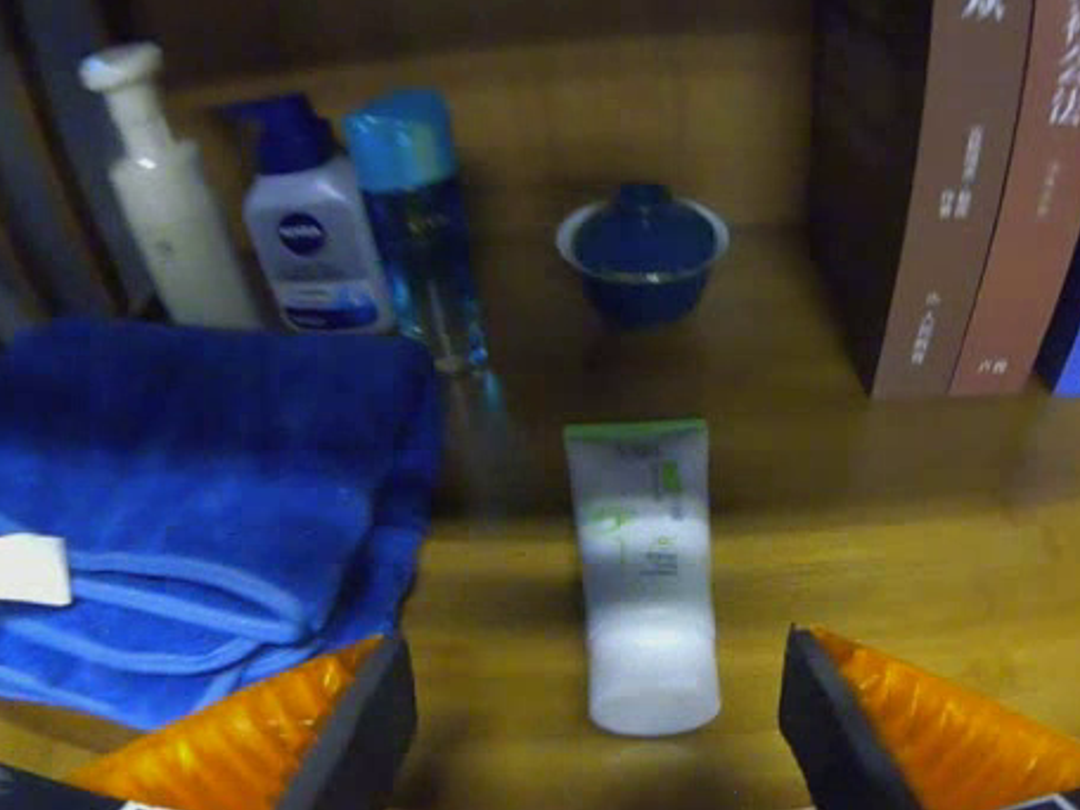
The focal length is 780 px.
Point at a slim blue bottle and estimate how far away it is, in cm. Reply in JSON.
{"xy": [399, 131], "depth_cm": 26.2}
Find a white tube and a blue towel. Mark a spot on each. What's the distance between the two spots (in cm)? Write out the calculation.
White tube: at (640, 463), depth ≈ 26.8 cm
Blue towel: at (209, 451), depth ≈ 22.7 cm
Offset in the image plane ≈ 14.0 cm
Depth offset = 26.8 − 22.7 = 4.1 cm
Total distance = √(offset in the image plane² + depth offset²) = √(14.0² + 4.1²) = 14.6 cm
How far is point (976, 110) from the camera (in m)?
0.225
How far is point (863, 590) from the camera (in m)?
0.237
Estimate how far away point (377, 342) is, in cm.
27.6
